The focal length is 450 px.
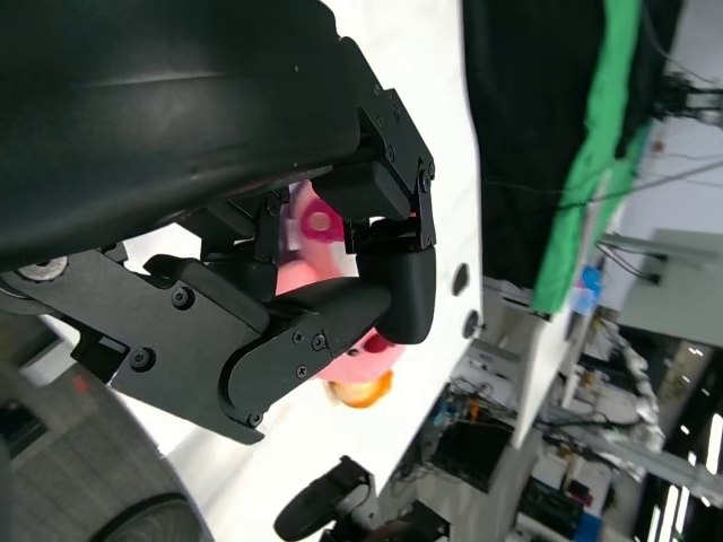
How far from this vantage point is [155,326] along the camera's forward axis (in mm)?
82

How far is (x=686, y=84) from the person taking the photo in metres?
1.182

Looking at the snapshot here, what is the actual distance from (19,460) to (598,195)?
140.8cm

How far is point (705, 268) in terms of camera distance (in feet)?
4.573

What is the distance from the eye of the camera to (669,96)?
121.9 centimetres

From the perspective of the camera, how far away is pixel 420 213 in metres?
0.150

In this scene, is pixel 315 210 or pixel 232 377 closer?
pixel 232 377

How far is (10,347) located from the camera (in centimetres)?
85.4

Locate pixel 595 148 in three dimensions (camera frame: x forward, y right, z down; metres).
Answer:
(0.899, 0.461, -0.248)

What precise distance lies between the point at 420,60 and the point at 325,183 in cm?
41.4

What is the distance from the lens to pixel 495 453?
103.08 inches

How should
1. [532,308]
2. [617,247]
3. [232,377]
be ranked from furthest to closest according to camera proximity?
[617,247] → [532,308] → [232,377]

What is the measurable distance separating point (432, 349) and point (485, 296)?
1.699 feet

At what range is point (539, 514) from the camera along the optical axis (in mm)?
5065

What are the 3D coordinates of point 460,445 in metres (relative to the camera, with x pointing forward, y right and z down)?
(2.704, 0.561, 1.058)

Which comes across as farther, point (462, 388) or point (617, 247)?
point (462, 388)

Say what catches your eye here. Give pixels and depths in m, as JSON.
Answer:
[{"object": "doll", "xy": [311, 226], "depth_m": 0.302}]

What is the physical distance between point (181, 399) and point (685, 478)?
9.161 ft
